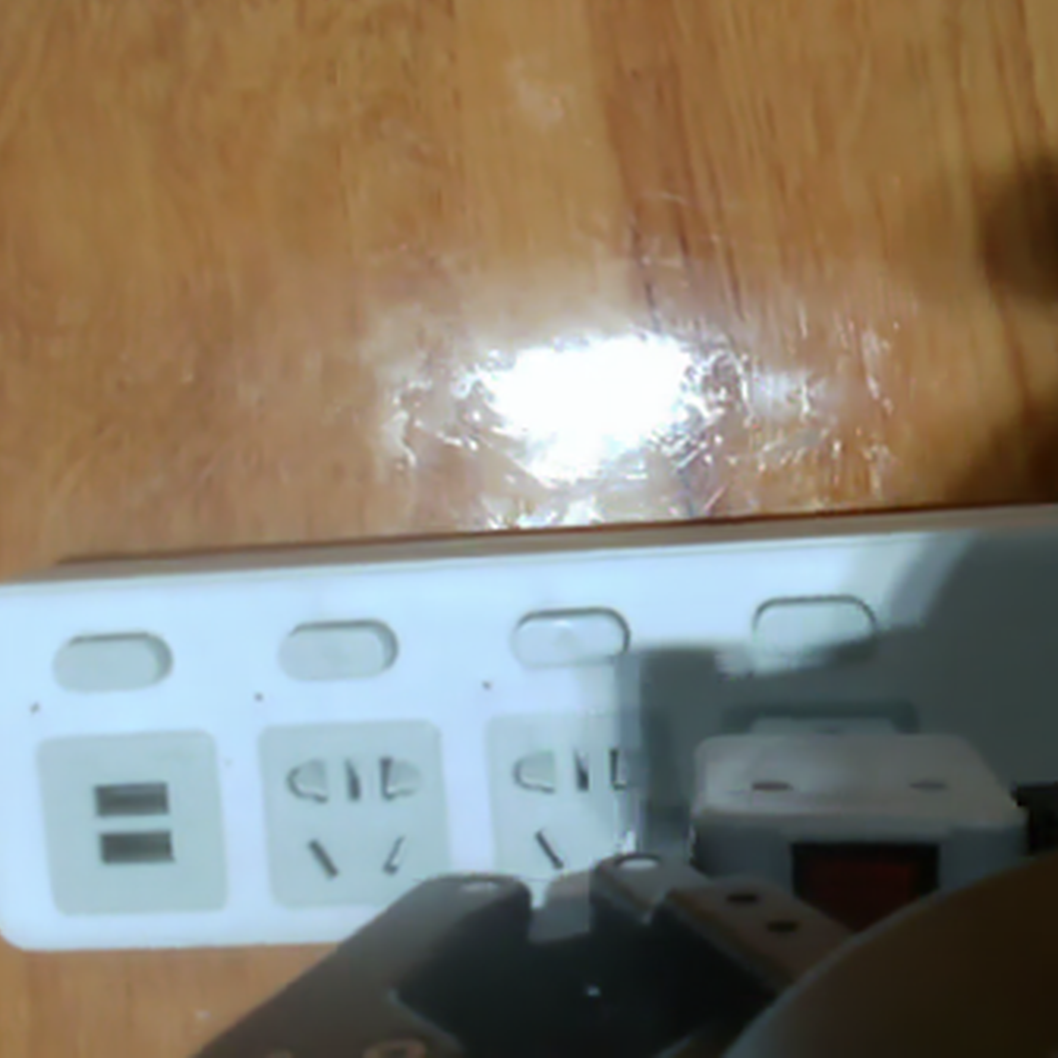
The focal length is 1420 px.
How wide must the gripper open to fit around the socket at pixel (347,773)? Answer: 3.3 centimeters.
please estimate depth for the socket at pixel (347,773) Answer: 25.5 centimeters.
